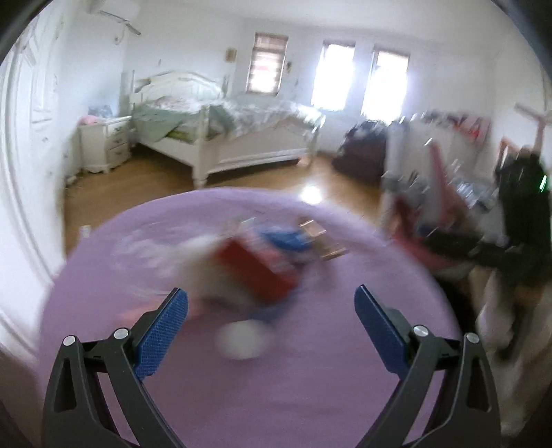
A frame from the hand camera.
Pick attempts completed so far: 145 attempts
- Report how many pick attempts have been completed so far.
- 145 pick attempts have been completed so far.
- Which is the more faraway one, the purple cloth at (311, 396) or the point at (362, 102)?
- the point at (362, 102)
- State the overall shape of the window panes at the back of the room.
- Tall rectangles
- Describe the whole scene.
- A purple-covered surface in the foreground holds a blurry cluster of small objects, with two dark gripper fingers with blue pads reaching in from the bottom. Behind it is a bright bedroom with a white bed, a white nightstand and a wooden floor. Sunlight comes in through windows on the far wall.
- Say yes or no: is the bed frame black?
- No
